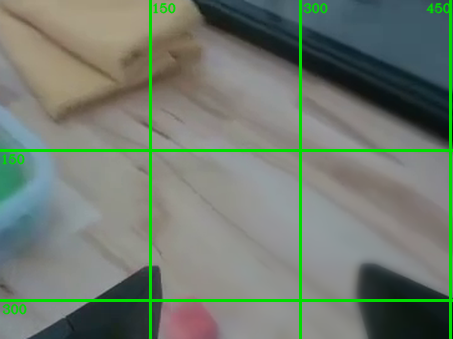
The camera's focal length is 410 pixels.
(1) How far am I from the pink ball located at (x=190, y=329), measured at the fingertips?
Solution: 105 mm
